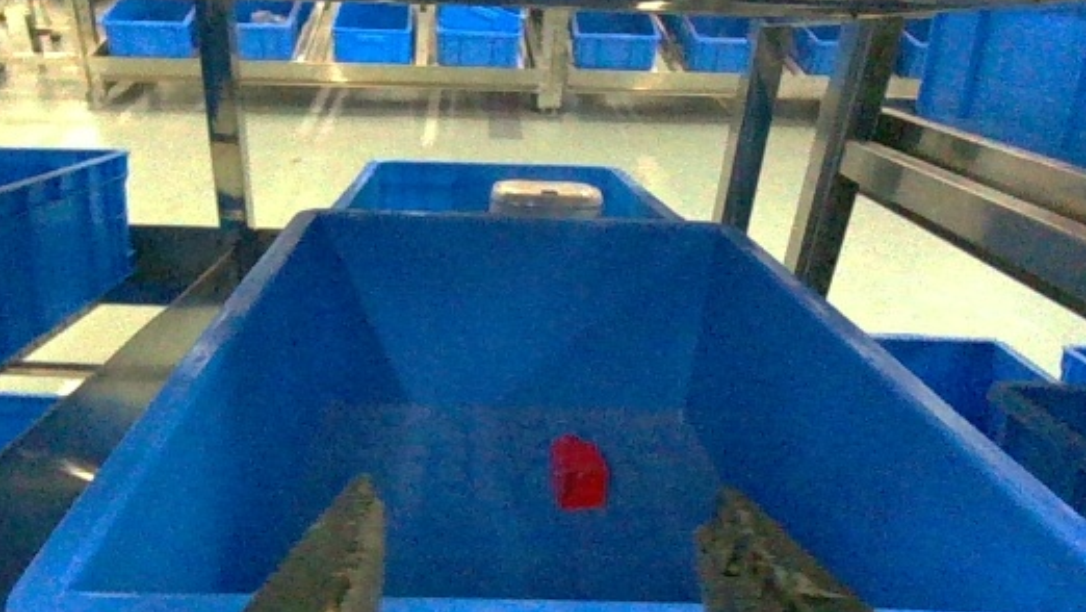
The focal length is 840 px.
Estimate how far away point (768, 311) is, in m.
0.567
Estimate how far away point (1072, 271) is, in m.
0.645
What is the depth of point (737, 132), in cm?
105.8
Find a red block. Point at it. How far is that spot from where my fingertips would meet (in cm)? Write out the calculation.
Where the fingertips would meet: at (539, 506), depth ≈ 10.1 cm
Red block: at (575, 471), depth ≈ 58.3 cm
Forward = object depth − fingertip depth = 58.3 − 10.1 = 48.2 cm
Right of the fingertips ≈ 6.8 cm
Down from the fingertips ≈ 8.5 cm
Distance = √(forward² + right² + down²) = √(48.2² + 6.8² + 8.5²) = 49.4 cm
